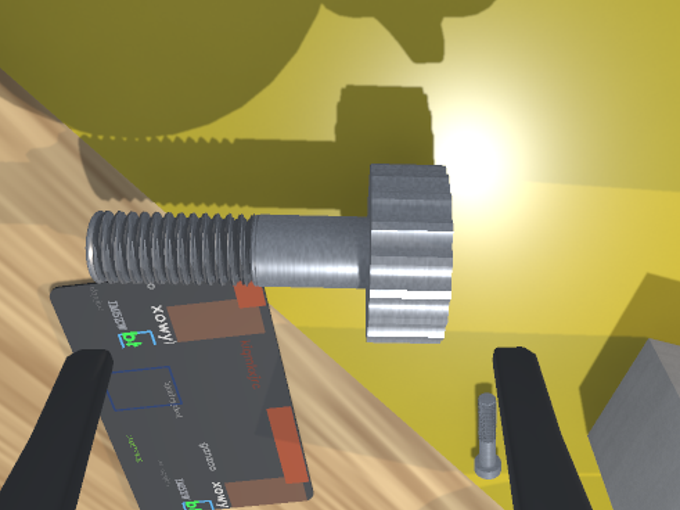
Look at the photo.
<question>From the bolt at (306, 251), how far is the card at (191, 392)? Reply in plain English.</question>
<answer>The distance separating the bolt at (306, 251) and the card at (191, 392) is roughly 7.5 cm.</answer>
<question>Which is farther out, the bolt at (306, 251) or the card at (191, 392)? Reply in plain English.</question>
<answer>Of the bolt at (306, 251) and the card at (191, 392), the one sitting further away is the card.</answer>
<question>Please report the distance between the lens and pixel (646, 244). Reply in plain English.</question>
<answer>The camera is separated from pixel (646, 244) by 18.3 cm.</answer>
<question>In terms of distance to the camera, which is greater: pixel (114, 247) or pixel (607, 287)? Reply in plain English.</question>
<answer>Of the two, pixel (114, 247) and pixel (607, 287), the farther is pixel (607, 287).</answer>
<question>Find the distance between pixel (443, 306) and the camera. Reply in plain English.</question>
<answer>From where the picture was taken, pixel (443, 306) is about 14.9 cm away.</answer>
<question>Which of pixel (245, 320) and pixel (100, 491) is at the greater distance from the camera? Reply in plain English.</question>
<answer>Ranking pixel (245, 320) and pixel (100, 491) by depth, the farther comes out as pixel (100, 491).</answer>
<question>Give me the range from the camera to pixel (111, 180). Reply in plain English.</question>
<answer>In this image, the depth of pixel (111, 180) is roughly 17.8 cm.</answer>
